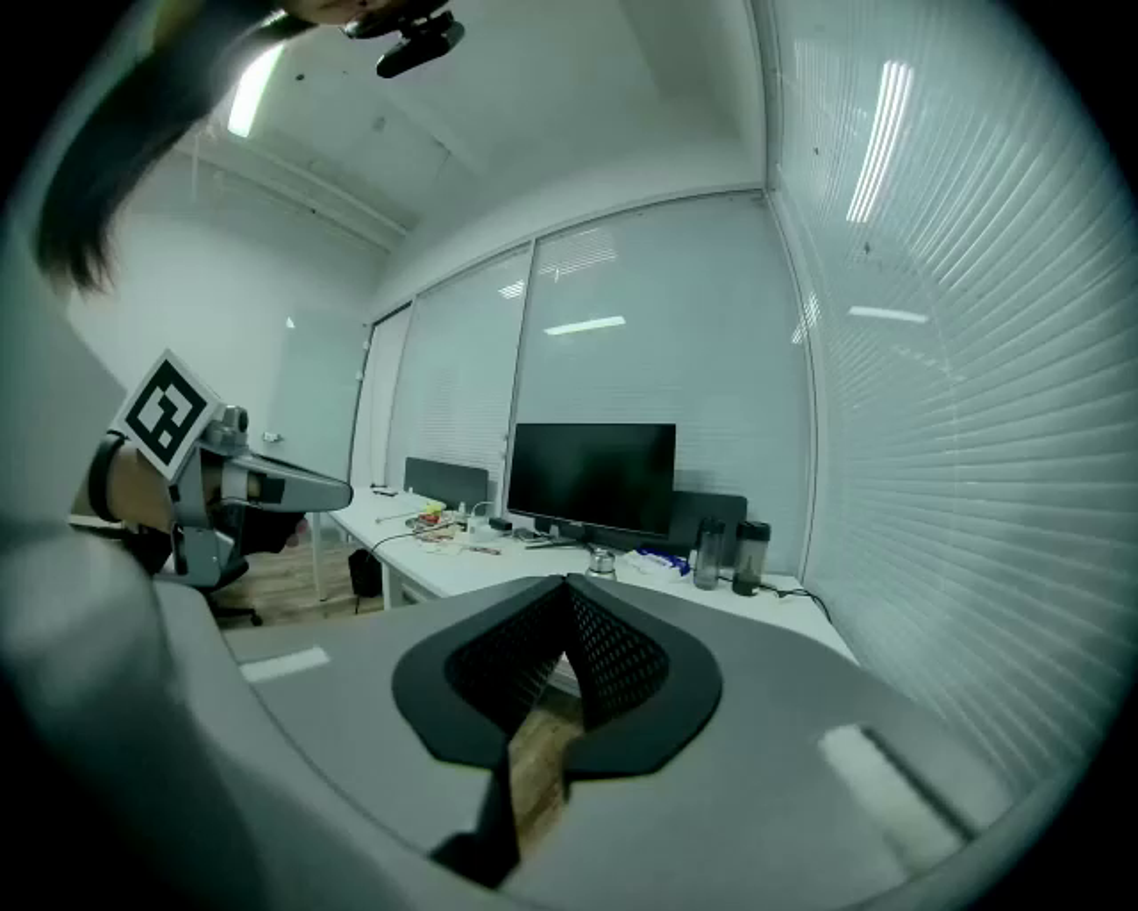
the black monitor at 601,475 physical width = 34.2 centimeters.
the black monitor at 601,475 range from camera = 88.6 centimeters.
